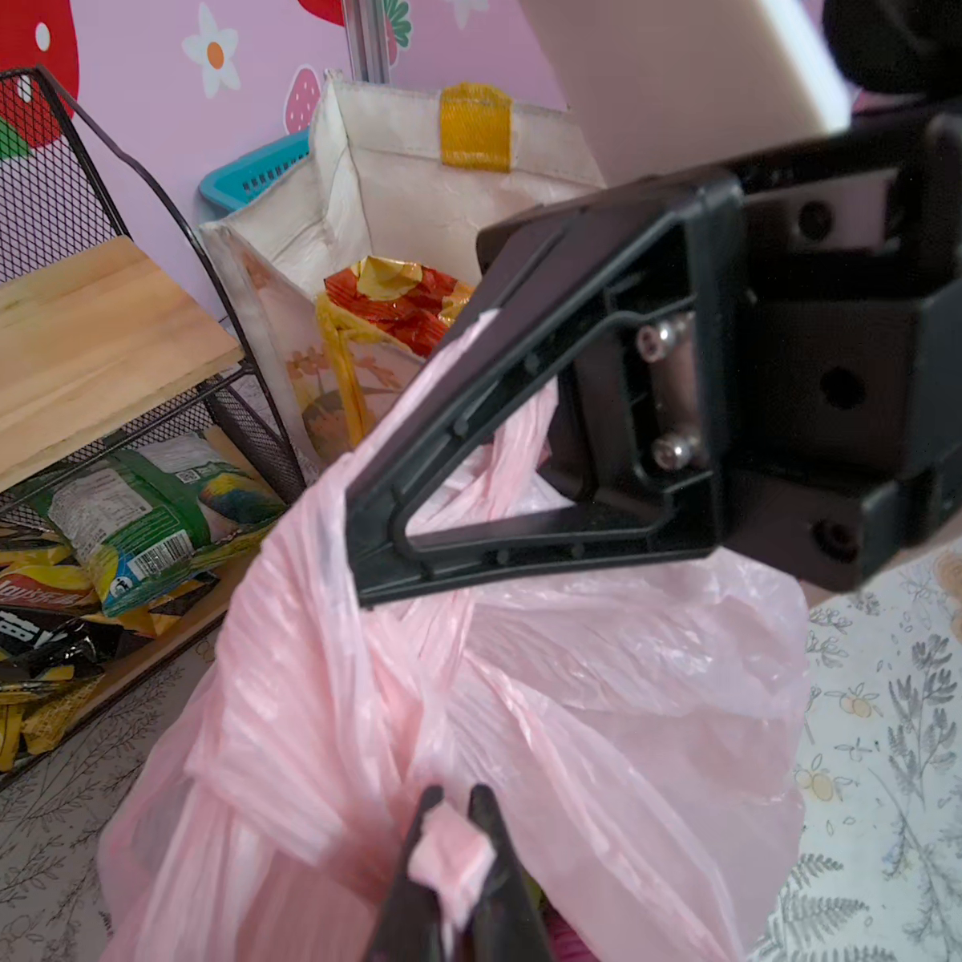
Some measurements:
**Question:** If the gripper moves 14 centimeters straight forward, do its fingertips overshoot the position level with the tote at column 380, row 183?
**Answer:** no

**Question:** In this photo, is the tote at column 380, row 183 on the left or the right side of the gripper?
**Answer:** left

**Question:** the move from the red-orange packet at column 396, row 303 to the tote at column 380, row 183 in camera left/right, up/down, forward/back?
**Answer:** 1.1 centimeters to the left, 7.0 centimeters up, 0.9 centimeters forward

